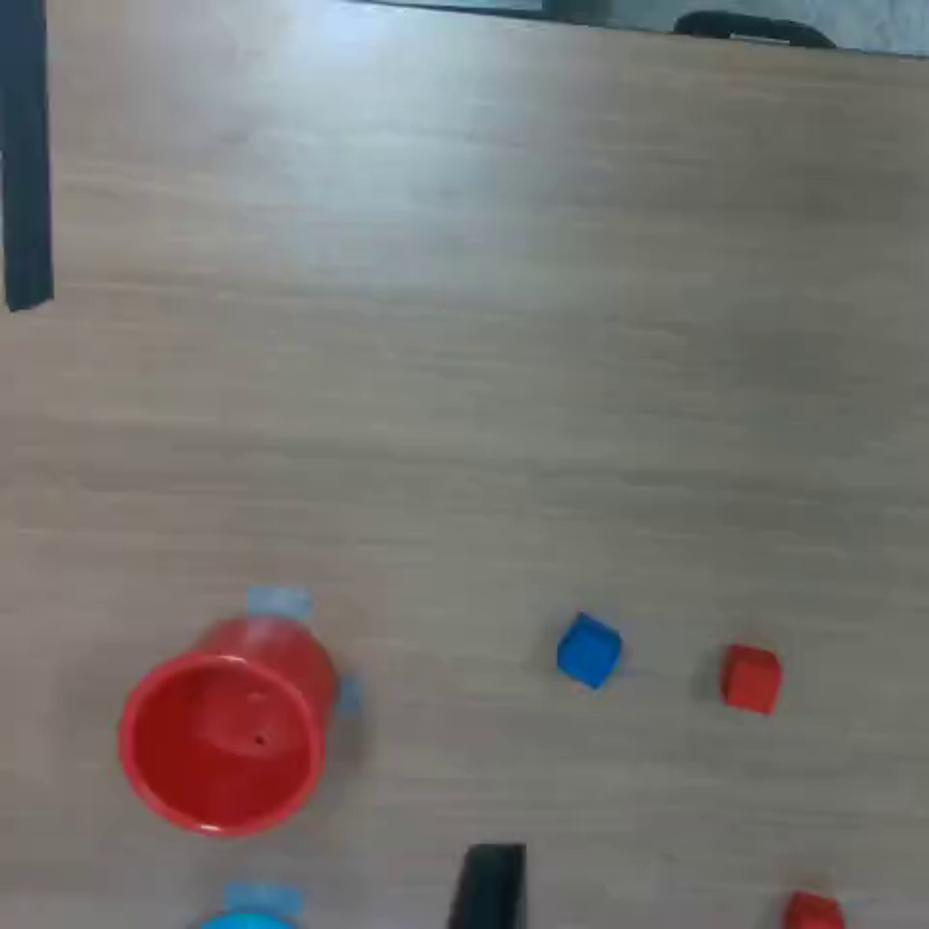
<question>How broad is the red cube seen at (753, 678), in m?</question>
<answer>0.031 metres.</answer>
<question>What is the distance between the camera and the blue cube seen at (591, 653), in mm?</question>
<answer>608 millimetres.</answer>
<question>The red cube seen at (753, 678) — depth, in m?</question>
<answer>0.618 metres.</answer>
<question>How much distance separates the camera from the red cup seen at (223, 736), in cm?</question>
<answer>63.5 centimetres.</answer>
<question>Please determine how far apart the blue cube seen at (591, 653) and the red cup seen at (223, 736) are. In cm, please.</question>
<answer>20.4 centimetres.</answer>
